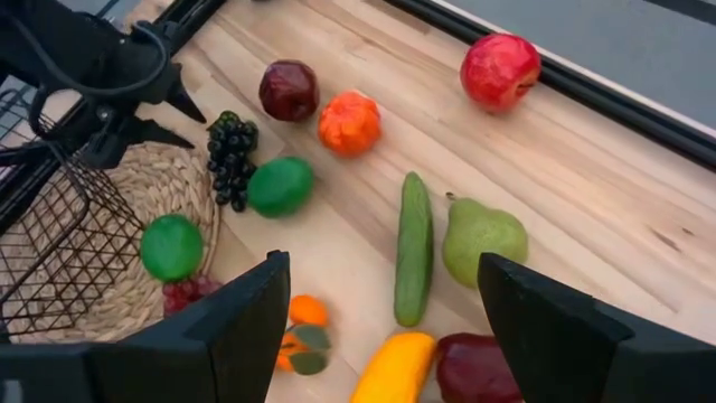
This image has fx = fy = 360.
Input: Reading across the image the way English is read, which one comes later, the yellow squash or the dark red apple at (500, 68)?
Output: the dark red apple
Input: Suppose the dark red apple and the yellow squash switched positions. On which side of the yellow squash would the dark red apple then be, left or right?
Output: left
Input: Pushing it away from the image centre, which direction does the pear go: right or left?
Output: right
